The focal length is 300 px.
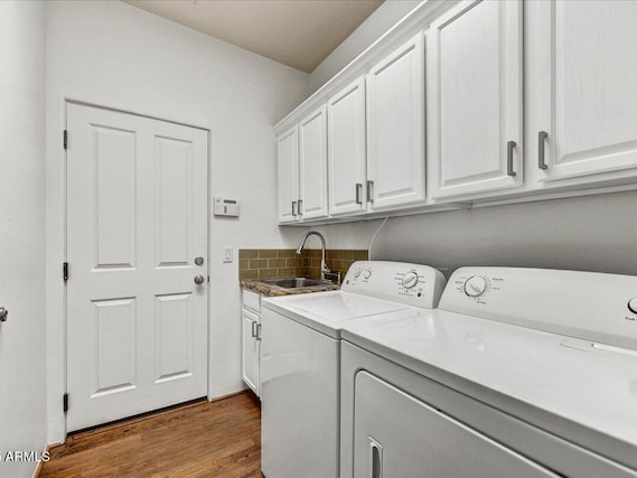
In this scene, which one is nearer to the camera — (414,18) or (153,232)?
(414,18)

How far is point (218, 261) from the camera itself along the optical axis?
92.9 inches

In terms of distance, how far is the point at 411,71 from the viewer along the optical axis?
4.34ft

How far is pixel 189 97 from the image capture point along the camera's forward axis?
2.27 metres

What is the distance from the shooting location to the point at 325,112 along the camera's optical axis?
194 centimetres

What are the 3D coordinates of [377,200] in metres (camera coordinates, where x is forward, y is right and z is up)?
(1.53, 0.31, 0.20)

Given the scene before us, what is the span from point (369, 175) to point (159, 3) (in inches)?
74.0

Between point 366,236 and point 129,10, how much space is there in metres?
2.22

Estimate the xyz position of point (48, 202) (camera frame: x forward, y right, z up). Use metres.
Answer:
(1.81, -1.59, 0.22)

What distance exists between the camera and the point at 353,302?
4.80 ft

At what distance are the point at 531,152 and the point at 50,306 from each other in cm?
252

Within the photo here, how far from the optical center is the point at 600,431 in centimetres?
44

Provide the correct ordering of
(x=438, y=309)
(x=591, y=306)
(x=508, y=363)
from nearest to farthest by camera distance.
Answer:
(x=508, y=363) < (x=591, y=306) < (x=438, y=309)

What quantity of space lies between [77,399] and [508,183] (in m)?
2.60

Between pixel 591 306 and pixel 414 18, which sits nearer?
pixel 591 306

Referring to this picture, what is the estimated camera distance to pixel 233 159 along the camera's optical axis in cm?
244

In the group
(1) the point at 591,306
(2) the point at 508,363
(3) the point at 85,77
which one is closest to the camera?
(2) the point at 508,363

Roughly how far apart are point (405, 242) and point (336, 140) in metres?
0.75

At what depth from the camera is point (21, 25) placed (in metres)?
1.41

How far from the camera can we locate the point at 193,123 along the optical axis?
2.26 m

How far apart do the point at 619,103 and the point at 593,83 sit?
90 mm

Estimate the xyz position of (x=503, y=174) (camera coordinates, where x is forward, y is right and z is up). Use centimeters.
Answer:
(101, 64, 22)

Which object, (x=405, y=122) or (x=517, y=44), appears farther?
(x=405, y=122)
